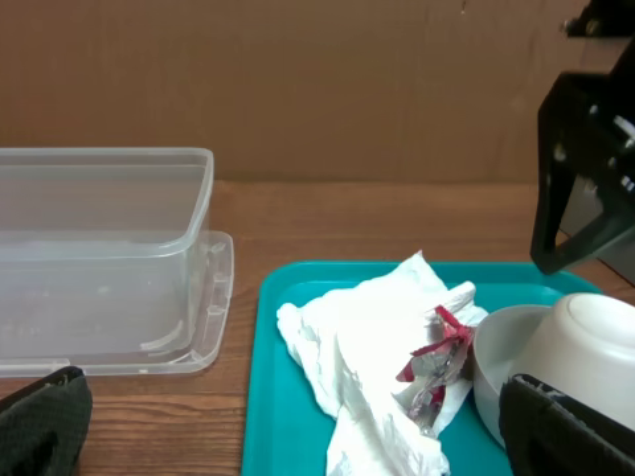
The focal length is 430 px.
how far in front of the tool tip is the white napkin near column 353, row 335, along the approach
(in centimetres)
Approx. 17.8 centimetres.
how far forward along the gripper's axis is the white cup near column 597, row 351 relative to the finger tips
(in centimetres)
Approximately 9.9 centimetres.
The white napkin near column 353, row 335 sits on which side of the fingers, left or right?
The white napkin near column 353, row 335? right.
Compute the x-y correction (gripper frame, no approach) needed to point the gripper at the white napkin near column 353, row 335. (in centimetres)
Move 4.0 centimetres right and 12.7 centimetres down.
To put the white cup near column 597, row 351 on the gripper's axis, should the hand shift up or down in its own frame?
You'd move down.
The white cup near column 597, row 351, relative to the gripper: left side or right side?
Right, as far as I can tell.
